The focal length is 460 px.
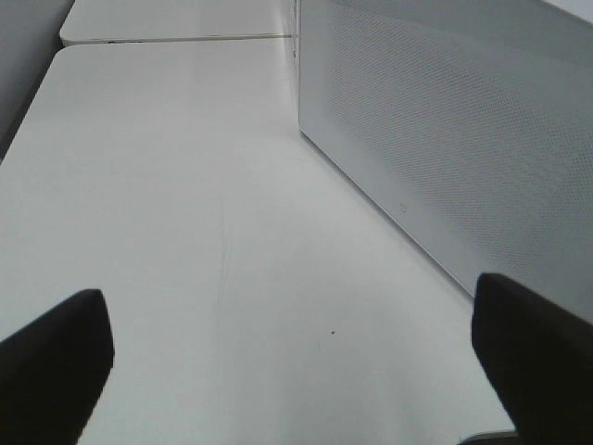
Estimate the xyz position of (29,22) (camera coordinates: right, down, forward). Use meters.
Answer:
(-0.378, -0.255, 0.656)

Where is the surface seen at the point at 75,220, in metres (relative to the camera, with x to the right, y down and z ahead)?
(-0.223, 0.018, 0.469)

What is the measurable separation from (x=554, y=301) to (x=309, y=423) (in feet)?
0.642

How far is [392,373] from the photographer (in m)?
0.363

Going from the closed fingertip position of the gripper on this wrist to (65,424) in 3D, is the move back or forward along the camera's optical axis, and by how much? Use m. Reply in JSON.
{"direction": "back", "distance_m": 0.022}

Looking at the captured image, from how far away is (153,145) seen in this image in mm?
543

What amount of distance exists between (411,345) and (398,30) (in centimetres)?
24.9

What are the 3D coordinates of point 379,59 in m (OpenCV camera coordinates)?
(0.069, -0.116, 0.373)

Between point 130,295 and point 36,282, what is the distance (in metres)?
0.089

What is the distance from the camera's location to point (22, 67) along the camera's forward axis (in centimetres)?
63.9

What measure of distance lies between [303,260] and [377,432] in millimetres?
158

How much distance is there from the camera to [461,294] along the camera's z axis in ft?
1.340

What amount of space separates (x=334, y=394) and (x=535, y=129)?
0.235 metres

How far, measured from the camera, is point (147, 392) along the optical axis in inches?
13.96

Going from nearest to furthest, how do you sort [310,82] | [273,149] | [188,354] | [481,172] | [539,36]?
[539,36], [481,172], [188,354], [310,82], [273,149]

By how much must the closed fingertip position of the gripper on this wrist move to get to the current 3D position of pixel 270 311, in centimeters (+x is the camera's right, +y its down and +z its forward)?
(-2.1, 6.3, 27.8)

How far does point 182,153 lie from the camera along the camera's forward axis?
533 mm

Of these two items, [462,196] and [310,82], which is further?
[310,82]

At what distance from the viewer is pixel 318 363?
1.207ft

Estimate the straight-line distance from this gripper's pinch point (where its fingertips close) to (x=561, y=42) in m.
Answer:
0.226

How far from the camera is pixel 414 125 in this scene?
371 mm

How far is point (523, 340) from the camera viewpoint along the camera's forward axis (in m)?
0.099

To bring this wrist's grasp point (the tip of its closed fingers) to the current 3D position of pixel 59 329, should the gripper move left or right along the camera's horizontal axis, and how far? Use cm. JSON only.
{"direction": "left", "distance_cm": 4.9}

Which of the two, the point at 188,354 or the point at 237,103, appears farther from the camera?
the point at 237,103

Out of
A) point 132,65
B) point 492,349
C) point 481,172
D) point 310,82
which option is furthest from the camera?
point 132,65

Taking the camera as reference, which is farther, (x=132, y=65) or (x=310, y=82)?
(x=132, y=65)

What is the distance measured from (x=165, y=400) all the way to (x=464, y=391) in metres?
0.228
